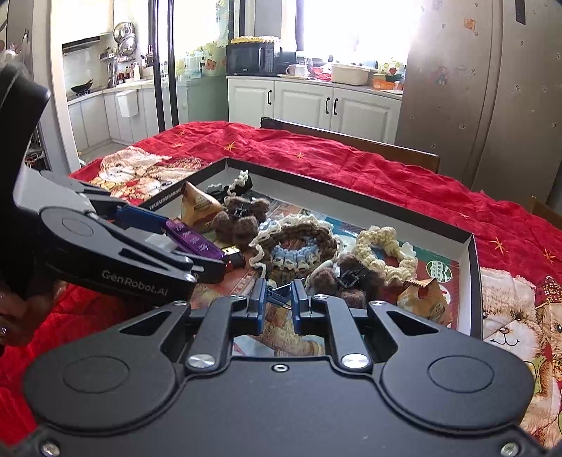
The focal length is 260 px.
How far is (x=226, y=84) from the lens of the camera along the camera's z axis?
2.04 meters

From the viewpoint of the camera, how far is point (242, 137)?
0.51 meters

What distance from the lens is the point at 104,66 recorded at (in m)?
2.69

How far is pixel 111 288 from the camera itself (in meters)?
0.10

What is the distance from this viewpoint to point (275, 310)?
191mm

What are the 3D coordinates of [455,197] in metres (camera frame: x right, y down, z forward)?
(0.283, -0.039, 0.352)

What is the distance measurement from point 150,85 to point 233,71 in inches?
37.09

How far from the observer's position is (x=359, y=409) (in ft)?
0.13

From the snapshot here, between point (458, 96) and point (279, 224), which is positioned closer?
point (279, 224)

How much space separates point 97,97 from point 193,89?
202.5 cm

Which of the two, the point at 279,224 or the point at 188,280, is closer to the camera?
the point at 188,280

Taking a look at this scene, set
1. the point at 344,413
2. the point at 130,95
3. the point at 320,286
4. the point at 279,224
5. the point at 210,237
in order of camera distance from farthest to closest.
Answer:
the point at 130,95 > the point at 210,237 > the point at 279,224 > the point at 320,286 > the point at 344,413

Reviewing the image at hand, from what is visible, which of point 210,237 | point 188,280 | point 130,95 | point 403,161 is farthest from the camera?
point 130,95

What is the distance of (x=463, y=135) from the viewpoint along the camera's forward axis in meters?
0.94

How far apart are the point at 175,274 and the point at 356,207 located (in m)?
0.21

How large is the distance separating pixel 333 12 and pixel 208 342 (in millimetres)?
2318

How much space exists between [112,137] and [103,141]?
0.15 meters

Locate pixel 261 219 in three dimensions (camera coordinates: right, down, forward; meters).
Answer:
(-0.018, -0.003, 0.255)

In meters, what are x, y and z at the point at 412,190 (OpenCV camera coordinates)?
(0.206, -0.049, 0.367)

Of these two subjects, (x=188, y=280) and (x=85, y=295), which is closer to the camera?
(x=188, y=280)

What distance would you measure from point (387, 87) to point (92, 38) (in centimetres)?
380.4

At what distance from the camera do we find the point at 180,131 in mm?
564

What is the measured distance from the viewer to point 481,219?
311 mm
